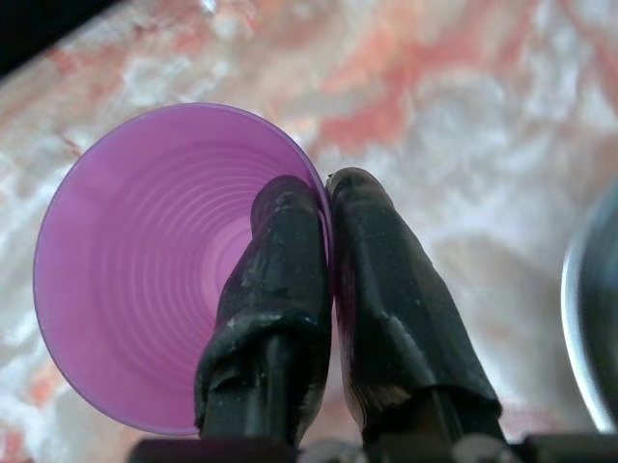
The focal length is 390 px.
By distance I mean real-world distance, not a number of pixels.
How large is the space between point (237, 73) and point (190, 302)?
282 mm

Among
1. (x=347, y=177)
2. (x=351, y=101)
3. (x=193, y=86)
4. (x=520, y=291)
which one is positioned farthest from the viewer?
(x=193, y=86)

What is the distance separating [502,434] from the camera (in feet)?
0.197

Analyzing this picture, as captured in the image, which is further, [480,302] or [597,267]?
[480,302]

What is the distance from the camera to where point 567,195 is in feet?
0.653

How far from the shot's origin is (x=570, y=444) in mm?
52

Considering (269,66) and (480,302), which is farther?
(269,66)

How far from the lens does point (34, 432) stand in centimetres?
21.9

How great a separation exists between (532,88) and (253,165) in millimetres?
209

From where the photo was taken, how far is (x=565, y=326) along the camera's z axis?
14.0cm

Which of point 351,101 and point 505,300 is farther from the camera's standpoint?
point 351,101

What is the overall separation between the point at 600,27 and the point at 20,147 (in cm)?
52.9

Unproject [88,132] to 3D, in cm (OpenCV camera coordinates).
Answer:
(-22.0, -9.3, 39.0)

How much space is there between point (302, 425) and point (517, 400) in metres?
0.129

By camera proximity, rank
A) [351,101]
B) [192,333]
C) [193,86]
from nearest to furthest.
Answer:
[192,333], [351,101], [193,86]

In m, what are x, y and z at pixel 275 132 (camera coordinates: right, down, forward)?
(-0.009, -0.026, 0.111)

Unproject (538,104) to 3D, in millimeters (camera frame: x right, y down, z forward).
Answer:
(143, -74, 238)

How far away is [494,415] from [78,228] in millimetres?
116

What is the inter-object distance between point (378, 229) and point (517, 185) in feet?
0.582

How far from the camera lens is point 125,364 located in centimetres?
11.0

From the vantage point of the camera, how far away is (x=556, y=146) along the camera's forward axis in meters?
0.218

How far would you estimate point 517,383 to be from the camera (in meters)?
0.161

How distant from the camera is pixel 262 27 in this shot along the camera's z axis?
405 mm
